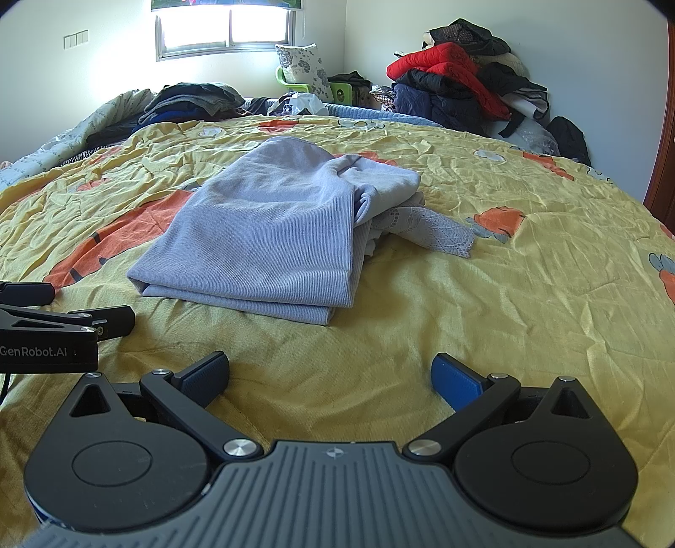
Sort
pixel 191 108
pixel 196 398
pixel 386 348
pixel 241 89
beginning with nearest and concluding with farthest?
pixel 196 398 < pixel 386 348 < pixel 191 108 < pixel 241 89

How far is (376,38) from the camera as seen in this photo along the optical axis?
2024 millimetres

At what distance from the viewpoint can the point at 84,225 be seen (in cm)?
25.8

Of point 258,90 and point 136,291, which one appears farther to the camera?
point 258,90

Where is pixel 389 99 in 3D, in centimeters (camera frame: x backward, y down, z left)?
(-142.3, -95.2, -29.4)

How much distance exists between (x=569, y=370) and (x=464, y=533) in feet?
0.49

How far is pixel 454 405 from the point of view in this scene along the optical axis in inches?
4.31

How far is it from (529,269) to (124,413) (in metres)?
0.26

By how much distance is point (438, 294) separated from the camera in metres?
0.18

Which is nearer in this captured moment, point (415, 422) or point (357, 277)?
point (415, 422)

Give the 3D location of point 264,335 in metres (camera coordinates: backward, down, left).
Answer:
(-0.156, 0.027, 0.034)

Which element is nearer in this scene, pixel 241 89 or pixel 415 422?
pixel 415 422

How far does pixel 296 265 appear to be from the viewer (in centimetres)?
17.5

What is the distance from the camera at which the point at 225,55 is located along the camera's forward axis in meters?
1.74

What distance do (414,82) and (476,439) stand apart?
66.21 inches

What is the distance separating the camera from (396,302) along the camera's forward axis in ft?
0.58

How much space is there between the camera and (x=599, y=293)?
18.6 centimetres

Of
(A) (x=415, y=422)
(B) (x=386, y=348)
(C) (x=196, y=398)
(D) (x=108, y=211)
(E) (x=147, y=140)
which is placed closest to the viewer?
(C) (x=196, y=398)

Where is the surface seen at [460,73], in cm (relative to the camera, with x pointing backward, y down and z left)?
(-116.6, -99.7, -60.7)

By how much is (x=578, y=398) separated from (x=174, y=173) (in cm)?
45.0

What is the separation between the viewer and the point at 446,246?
21.5 cm

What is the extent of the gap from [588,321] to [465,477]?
193 mm

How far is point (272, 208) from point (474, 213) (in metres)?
0.20
